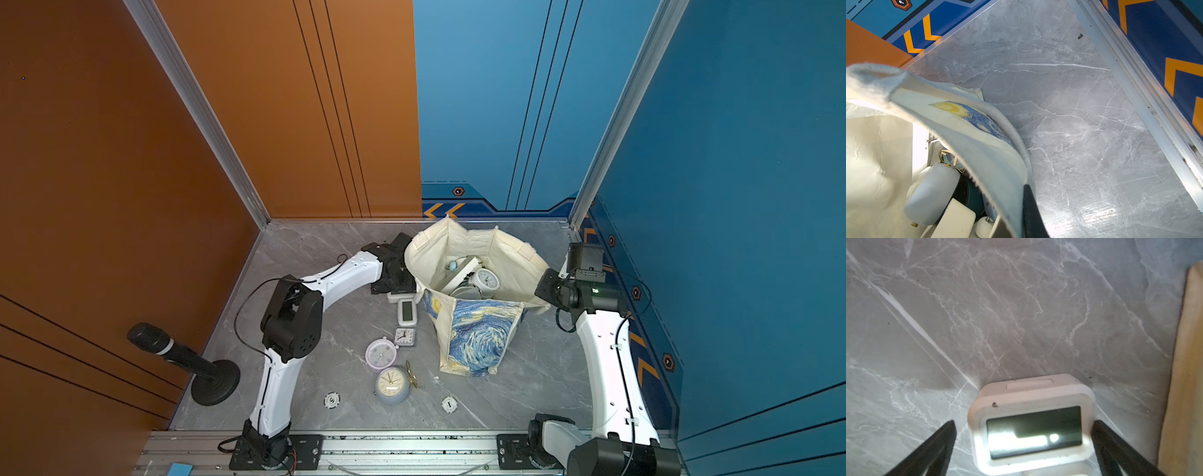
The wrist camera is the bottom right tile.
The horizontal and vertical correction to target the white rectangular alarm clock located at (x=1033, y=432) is 5 millimeters right and 5 millimeters down.
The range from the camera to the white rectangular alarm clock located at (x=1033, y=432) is 98 millimeters.
